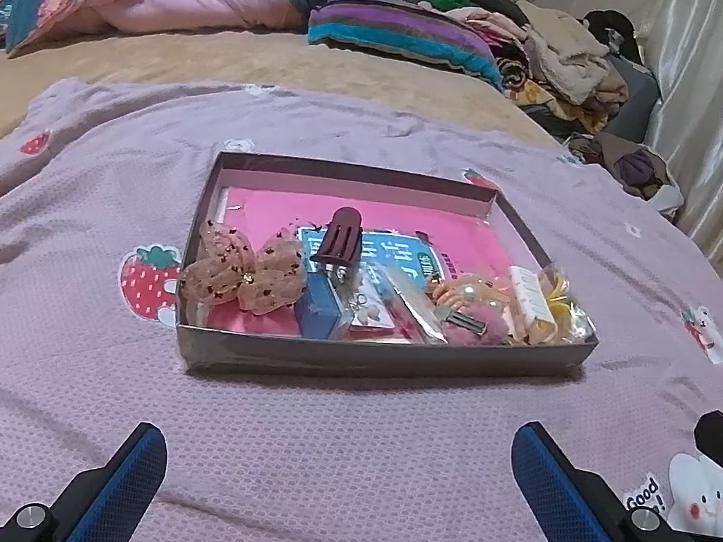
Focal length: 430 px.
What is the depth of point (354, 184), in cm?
41.6
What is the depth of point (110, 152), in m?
0.388
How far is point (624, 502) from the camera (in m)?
0.231
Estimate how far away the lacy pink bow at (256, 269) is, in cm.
28.3
